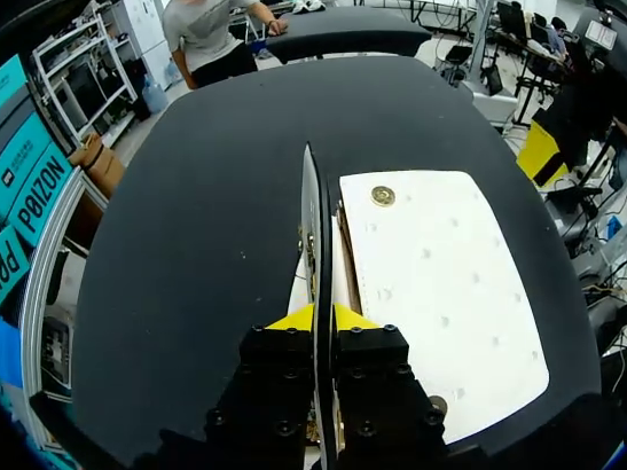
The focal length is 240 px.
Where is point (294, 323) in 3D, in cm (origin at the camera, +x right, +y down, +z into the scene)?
(-0.9, 3.8, 10.0)

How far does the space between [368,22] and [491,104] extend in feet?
3.619

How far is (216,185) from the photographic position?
0.986ft

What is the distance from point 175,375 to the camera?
180mm

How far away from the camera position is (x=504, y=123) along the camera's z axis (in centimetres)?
130.8

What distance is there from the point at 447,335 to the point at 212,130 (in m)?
0.447

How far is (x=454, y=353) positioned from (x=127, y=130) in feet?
13.400

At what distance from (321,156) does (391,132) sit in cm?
10.9

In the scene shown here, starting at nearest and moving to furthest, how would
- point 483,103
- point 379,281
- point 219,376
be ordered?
point 379,281, point 219,376, point 483,103

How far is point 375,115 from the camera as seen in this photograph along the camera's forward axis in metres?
0.333

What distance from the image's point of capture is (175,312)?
0.215 m

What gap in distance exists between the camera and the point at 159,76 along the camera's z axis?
9.053ft

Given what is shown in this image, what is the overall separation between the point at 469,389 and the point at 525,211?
233mm

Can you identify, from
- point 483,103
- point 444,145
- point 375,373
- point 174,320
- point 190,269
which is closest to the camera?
point 375,373

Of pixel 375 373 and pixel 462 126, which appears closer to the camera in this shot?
pixel 375 373

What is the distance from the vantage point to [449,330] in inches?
4.63

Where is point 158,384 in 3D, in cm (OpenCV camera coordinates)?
(-15.9, 15.5, 17.5)

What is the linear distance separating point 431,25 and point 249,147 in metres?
5.325

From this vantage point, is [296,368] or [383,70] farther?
[383,70]

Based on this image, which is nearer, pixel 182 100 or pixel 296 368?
pixel 296 368

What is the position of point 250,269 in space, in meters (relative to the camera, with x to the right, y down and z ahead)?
(-0.061, 0.034, 0.229)

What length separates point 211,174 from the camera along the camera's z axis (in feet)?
1.029

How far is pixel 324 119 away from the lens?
1.122 ft
